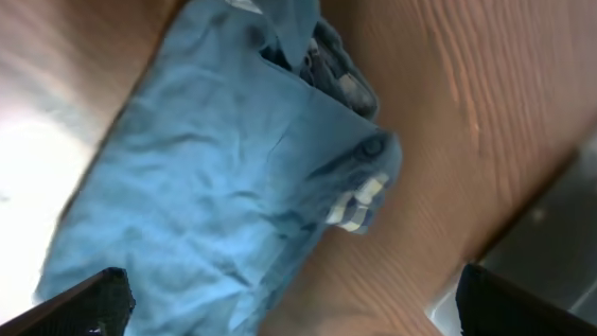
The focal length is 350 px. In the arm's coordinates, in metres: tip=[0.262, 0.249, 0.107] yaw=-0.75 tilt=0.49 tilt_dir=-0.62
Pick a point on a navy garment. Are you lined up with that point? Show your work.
Navy garment: pixel (239, 155)
Where the gripper would land: (194, 161)
Error right in the picture ≈ 0.023 m
Error up in the picture ≈ 0.001 m
Picture right, in the arm's axes = (cos(yaw), sin(yaw)) = (cos(-0.75), sin(-0.75)) = (0.732, -0.682)
Picture up, in the arm's axes = (-sin(yaw), cos(yaw)) = (0.682, 0.732)
Move = error right * picture right + error up * picture up = 0.023 * (0.732, -0.682) + 0.001 * (0.682, 0.732) = (0.018, -0.015) m
Target = tip + move = (0.262, 0.249) + (0.018, -0.015) = (0.280, 0.234) m
Distance to move = sqrt(0.018^2 + (-0.015)^2) = 0.023 m
Lined up (within 0.02 m)? 0.023 >= 0.02, so no
